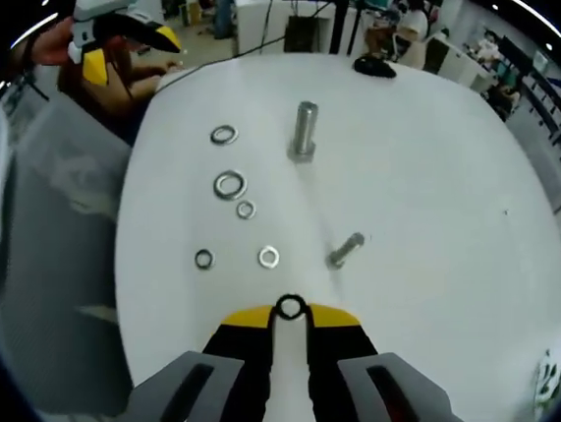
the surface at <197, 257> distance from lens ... 17.8 cm.
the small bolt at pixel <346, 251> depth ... 14.5 cm.
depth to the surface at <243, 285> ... 16.8 cm.
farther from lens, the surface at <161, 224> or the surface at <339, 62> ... The surface at <339, 62>.
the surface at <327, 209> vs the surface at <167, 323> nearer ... The surface at <167, 323>.
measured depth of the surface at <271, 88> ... 30.3 cm.
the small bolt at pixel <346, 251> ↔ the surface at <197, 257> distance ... 12.9 cm.
